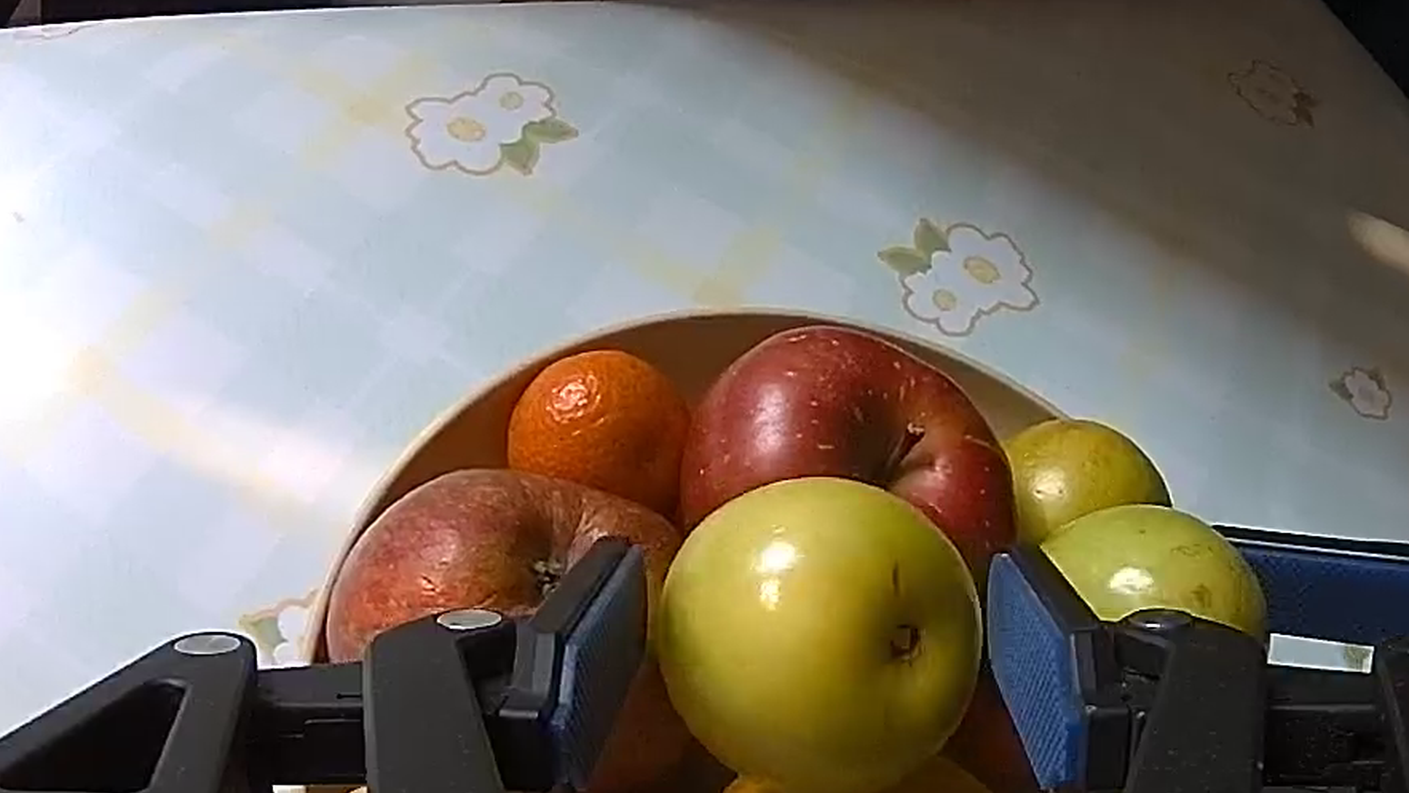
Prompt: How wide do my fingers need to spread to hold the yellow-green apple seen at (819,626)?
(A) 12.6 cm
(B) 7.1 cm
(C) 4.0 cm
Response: C

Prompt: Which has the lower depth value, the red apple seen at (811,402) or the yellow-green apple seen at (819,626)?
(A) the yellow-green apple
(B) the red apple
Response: A

